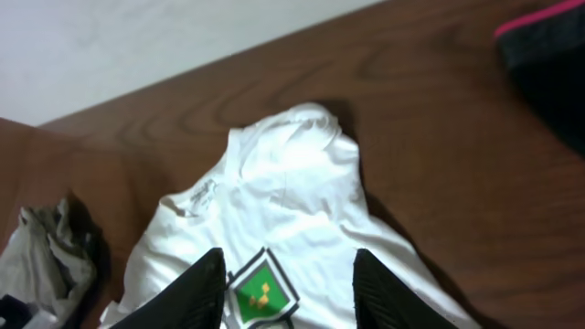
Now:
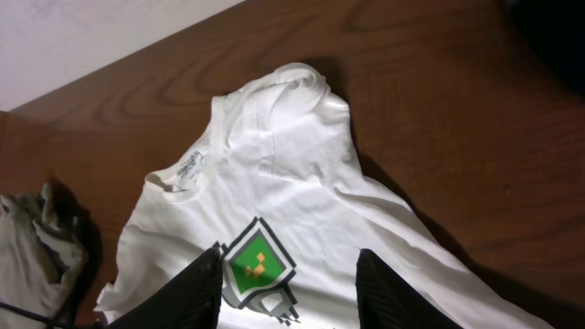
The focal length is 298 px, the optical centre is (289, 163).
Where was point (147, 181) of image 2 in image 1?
[161, 204]
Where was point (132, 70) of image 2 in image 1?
[156, 98]
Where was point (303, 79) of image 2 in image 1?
[316, 121]
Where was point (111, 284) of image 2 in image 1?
[116, 302]
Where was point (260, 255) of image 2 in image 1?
[265, 286]
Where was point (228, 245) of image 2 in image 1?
[234, 273]
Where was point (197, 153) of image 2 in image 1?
[211, 181]
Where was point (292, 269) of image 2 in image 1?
[296, 302]
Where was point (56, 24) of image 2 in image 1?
[93, 54]
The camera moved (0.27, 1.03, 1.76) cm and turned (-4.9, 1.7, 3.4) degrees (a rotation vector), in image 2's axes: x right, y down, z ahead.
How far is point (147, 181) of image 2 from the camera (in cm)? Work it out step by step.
Match in image 1: (161, 204)
Lens distortion: small
With the camera's turn undone = (161, 204) rotated by (4.9, -1.7, -3.4) degrees = (154, 186)
Shift in x = 154 − 147 = 7 px, too small to triangulate
Estimated depth ≈ 47.0 cm
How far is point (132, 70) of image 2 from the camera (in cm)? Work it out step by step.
Match in image 1: (156, 98)
Lens distortion: small
With the camera's turn undone = (156, 98) rotated by (4.9, -1.7, -3.4) degrees = (138, 78)
Shift in y = 78 − 70 = 8 px, too small to triangulate
Estimated depth ≈ 54.6 cm
